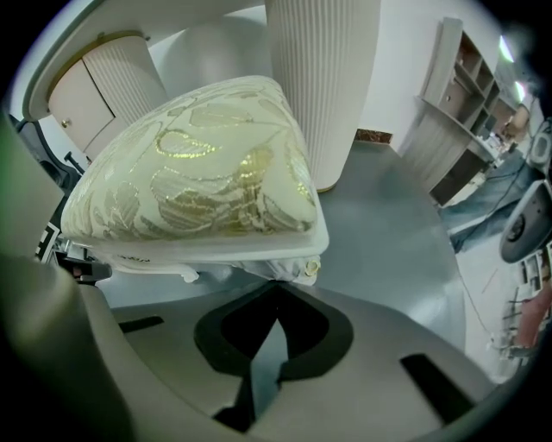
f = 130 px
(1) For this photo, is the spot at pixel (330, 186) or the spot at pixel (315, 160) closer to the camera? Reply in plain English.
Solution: Depth-wise, of the spot at pixel (330, 186) and the spot at pixel (315, 160), the nearer is the spot at pixel (315, 160).
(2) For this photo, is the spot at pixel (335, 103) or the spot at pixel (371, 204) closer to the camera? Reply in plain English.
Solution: Depth-wise, of the spot at pixel (335, 103) and the spot at pixel (371, 204), the nearer is the spot at pixel (335, 103).
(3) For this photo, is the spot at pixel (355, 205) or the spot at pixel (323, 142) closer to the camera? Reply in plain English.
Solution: Depth-wise, of the spot at pixel (355, 205) and the spot at pixel (323, 142), the nearer is the spot at pixel (323, 142).
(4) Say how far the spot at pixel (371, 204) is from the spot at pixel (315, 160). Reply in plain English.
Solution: A straight line from the spot at pixel (371, 204) to the spot at pixel (315, 160) would be 12.8 in long.
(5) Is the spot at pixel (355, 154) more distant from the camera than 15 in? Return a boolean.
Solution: true
